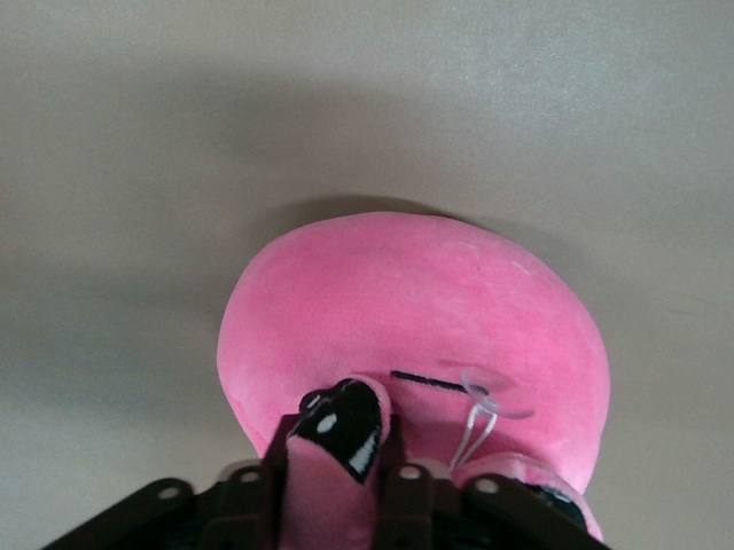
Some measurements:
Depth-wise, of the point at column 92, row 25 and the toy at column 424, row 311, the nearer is the toy at column 424, row 311.
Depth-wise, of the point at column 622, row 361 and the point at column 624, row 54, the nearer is the point at column 624, row 54.
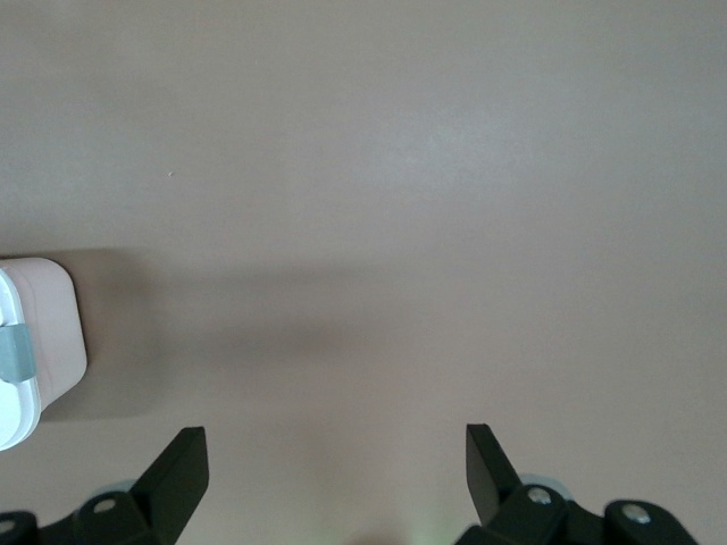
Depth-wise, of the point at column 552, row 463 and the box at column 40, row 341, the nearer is the box at column 40, row 341.
